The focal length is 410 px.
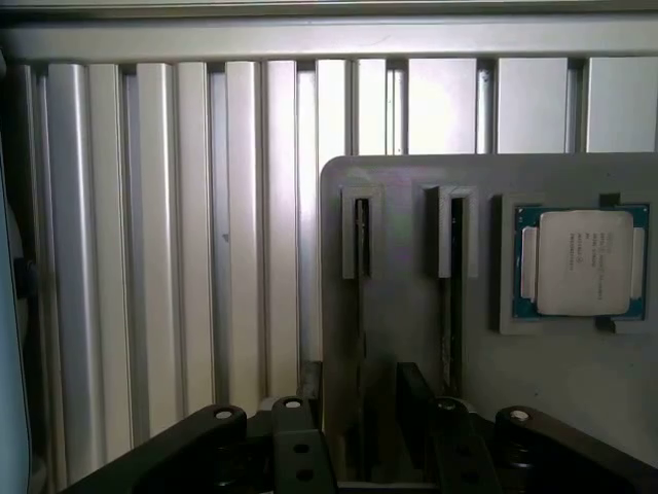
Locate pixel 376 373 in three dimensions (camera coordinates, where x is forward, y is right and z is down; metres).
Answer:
(0.178, 0.021, 0.053)

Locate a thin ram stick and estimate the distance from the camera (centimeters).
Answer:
[361, 257], 15.1 centimeters

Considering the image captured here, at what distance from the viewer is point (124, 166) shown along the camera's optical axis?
0.611 ft

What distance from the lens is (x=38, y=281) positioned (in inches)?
7.41

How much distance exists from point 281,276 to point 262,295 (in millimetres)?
13

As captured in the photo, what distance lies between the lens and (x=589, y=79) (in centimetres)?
17.7

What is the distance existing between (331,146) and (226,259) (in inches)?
2.79

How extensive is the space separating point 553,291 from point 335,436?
0.368 ft

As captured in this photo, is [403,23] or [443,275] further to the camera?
[403,23]

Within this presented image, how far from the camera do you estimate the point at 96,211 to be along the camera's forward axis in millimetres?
187

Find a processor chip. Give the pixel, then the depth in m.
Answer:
(585,261), 0.159 m

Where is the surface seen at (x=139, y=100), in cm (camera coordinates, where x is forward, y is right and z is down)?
(18.3, -8.6, -6.9)

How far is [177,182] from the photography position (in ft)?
0.61

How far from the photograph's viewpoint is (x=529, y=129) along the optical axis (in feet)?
0.58

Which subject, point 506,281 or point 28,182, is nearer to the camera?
point 506,281

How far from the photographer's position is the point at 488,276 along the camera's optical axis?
0.568 feet

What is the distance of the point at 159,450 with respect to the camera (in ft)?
0.28

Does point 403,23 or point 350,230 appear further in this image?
point 403,23

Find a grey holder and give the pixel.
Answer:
(404, 309)

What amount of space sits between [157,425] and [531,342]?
0.576 ft
